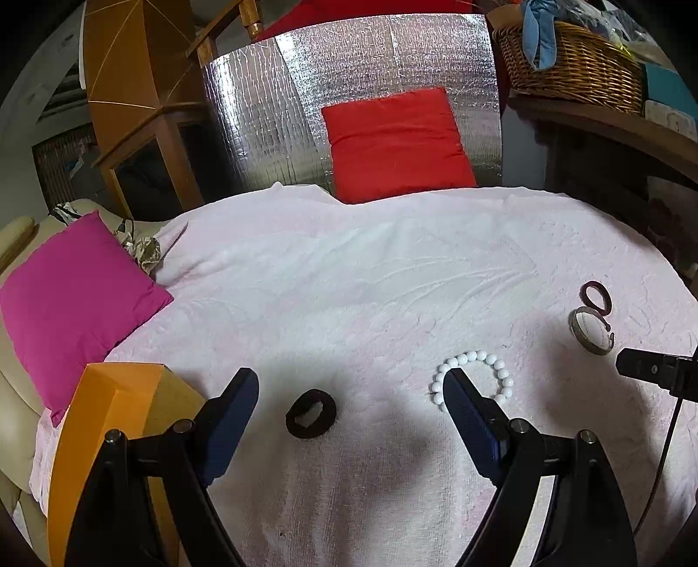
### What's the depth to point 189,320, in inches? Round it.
14

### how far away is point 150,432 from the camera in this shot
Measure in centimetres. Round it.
14

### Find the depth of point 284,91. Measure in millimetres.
677

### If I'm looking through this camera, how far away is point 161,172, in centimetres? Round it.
66

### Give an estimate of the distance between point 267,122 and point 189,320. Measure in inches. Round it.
30

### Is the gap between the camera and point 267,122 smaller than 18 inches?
Nope.

